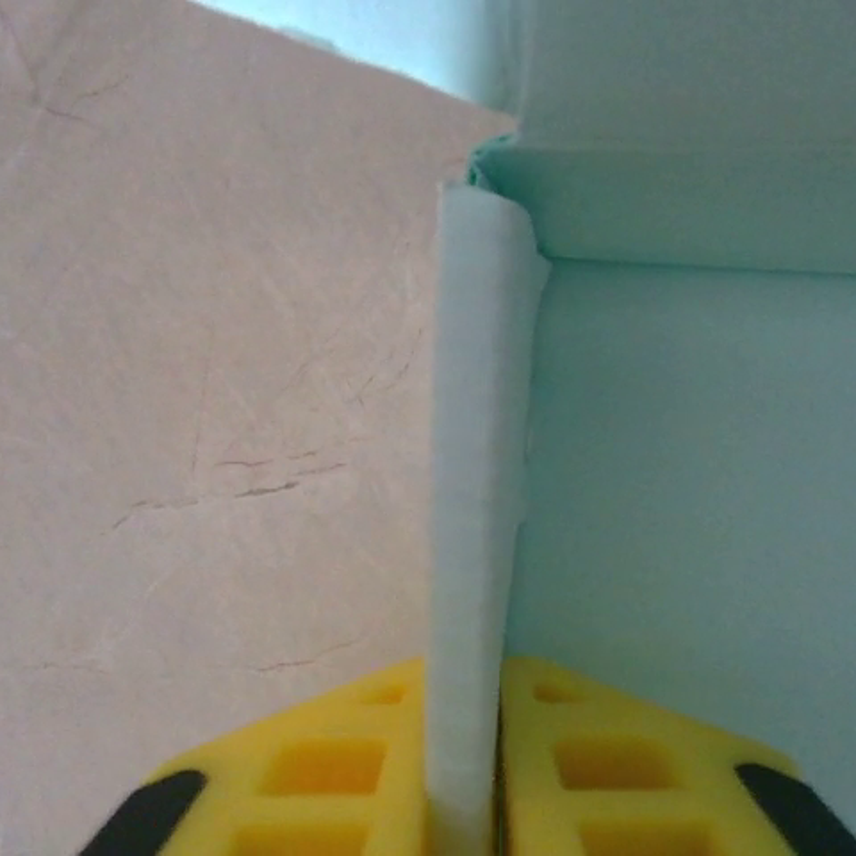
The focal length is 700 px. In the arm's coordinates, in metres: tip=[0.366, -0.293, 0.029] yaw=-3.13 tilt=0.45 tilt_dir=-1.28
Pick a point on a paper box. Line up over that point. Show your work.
Paper box: pixel (739, 361)
Spot straight below the gripper: (473, 673)
Offset right in the image ≈ 0.036 m
Offset up in the image ≈ 0.044 m
Image right, in the arm's axes = (cos(yaw), sin(yaw)) = (cos(-3.13), sin(-3.13)) = (-1.000, -0.012)
Image up, in the arm's axes = (-sin(yaw), cos(yaw)) = (0.012, -1.000)
Move = offset right × image right + offset up × image up = 0.036 × (-1.000, -0.012) + 0.044 × (0.012, -1.000) = (-0.035, -0.044) m
Goal = tip + move = (0.366, -0.293) + (-0.035, -0.044) = (0.331, -0.337) m
Length of the move = √((-0.035)² + (-0.044)²) = 0.056 m
Lined up already (within 0.02 m)? 0.056 ≥ 0.02, so no
